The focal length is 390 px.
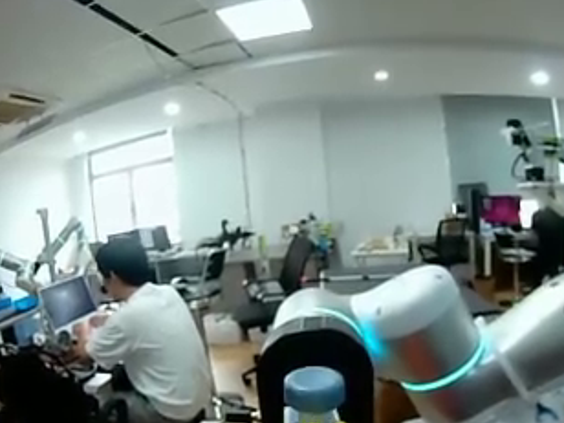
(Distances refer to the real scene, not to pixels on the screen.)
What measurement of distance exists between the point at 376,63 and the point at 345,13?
3.121 ft

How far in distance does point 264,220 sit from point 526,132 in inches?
146.36

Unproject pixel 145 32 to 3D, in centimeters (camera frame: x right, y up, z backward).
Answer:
(-101.9, 135.6, -254.4)

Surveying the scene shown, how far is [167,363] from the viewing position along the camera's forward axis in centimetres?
141.1

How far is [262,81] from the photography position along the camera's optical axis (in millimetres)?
3876

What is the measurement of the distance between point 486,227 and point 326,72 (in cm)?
257.3

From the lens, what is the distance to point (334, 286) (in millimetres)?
2037

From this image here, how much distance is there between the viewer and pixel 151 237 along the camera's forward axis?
5153 millimetres

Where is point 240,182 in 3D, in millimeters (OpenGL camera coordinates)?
(-541, 391, -5103)

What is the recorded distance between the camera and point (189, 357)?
58.10 inches

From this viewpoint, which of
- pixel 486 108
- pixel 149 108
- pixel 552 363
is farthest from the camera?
pixel 486 108

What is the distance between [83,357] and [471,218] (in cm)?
429.3

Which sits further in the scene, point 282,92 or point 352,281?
point 282,92

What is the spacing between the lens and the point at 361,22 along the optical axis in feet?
9.27

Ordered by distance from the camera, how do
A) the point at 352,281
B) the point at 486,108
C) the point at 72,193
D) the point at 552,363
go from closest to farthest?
the point at 552,363, the point at 352,281, the point at 486,108, the point at 72,193

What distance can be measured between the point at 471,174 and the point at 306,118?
2252 millimetres

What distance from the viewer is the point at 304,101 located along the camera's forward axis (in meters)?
4.84

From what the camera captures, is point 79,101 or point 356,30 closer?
point 356,30

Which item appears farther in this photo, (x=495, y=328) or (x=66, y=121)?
(x=66, y=121)

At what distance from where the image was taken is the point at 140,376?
1400mm

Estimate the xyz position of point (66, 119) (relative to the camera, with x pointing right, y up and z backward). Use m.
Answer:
(-2.366, 1.094, -3.751)

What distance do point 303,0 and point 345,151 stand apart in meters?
2.64

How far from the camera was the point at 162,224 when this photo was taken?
5451 millimetres
